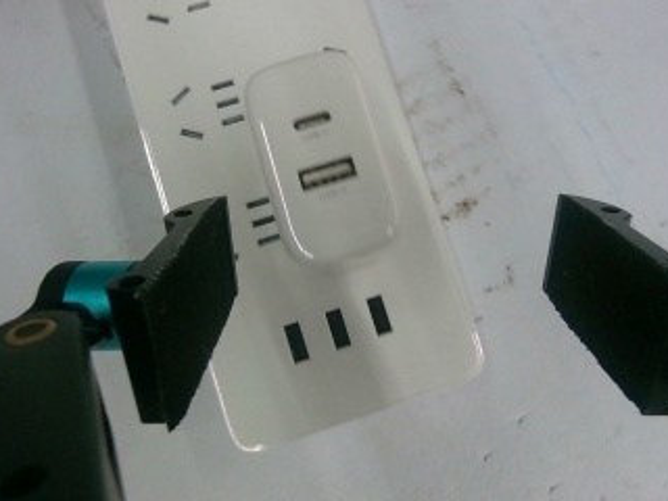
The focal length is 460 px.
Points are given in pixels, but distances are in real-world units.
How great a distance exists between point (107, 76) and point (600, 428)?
0.24m

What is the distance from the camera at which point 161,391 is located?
0.255ft

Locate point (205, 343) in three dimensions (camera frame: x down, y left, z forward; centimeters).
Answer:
(1.9, 2.6, 9.5)

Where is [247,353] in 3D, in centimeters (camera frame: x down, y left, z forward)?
(3.3, 2.7, 14.6)

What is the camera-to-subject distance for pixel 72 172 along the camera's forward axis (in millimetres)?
182

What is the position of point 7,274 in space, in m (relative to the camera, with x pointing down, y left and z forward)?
(0.009, 0.125, 0.178)

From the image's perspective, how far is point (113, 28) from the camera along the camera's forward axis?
0.16 m

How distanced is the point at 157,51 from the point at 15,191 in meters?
0.08

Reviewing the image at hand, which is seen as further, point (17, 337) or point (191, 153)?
point (191, 153)

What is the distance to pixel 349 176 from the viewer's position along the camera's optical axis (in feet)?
0.50

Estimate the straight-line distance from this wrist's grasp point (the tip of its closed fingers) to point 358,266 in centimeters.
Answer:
3.7

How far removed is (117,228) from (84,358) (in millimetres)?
127

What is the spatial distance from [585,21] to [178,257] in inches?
7.75

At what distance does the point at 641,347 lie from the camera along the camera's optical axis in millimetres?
78

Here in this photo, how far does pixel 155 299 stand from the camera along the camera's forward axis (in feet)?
0.25

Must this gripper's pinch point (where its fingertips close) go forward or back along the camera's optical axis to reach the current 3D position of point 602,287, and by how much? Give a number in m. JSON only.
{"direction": "back", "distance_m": 0.023}

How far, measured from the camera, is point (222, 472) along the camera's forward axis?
17.1 centimetres

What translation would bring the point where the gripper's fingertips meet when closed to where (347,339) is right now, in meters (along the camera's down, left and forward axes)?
(0.022, 0.009, 0.034)

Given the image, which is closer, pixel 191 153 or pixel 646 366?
pixel 646 366

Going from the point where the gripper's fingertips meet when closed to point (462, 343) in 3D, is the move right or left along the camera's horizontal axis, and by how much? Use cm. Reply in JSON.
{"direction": "right", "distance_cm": 2.8}

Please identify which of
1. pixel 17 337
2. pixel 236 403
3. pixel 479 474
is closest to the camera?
pixel 17 337

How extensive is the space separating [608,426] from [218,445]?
151 mm

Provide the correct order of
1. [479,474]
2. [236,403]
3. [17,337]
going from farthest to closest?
[479,474]
[236,403]
[17,337]

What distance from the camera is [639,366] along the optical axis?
0.08m

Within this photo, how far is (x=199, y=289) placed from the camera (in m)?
0.09

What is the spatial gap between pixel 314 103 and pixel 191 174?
0.155 feet

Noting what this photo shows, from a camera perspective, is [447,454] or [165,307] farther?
[447,454]
